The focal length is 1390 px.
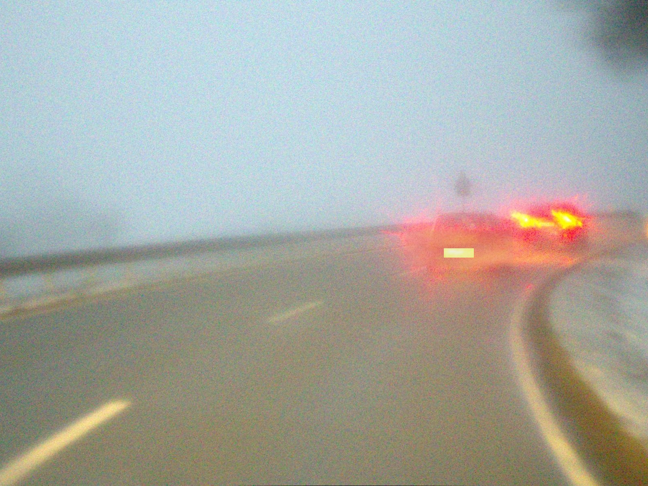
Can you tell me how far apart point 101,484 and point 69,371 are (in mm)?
5280

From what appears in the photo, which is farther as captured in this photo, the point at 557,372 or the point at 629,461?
the point at 557,372

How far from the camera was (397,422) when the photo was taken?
10.3 meters

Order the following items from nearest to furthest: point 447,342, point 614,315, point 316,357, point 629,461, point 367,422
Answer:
point 629,461, point 367,422, point 316,357, point 447,342, point 614,315

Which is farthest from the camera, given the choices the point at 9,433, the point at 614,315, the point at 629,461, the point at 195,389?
the point at 614,315

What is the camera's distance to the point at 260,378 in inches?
494

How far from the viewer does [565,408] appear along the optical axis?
11.3m

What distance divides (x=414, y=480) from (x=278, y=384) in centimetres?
410

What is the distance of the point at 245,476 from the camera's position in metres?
8.08

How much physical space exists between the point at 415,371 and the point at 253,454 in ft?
14.4

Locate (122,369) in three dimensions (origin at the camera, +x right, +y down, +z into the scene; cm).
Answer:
(-188, 118, 1298)

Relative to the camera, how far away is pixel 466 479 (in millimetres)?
8115

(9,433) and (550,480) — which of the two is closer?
(550,480)

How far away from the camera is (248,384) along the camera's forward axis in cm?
1220

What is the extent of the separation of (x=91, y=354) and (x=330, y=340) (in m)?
2.90

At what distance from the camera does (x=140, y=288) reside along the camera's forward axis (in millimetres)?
24146

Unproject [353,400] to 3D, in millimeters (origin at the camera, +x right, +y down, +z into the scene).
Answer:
(248, 1296, 11515)

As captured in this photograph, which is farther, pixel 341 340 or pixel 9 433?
pixel 341 340

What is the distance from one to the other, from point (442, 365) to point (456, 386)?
1.56 metres

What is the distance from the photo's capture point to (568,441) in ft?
31.1

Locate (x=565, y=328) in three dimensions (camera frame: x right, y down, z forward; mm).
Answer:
(3096, 1091, 17768)

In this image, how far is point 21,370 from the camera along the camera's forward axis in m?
12.8

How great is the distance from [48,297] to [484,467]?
43.3ft
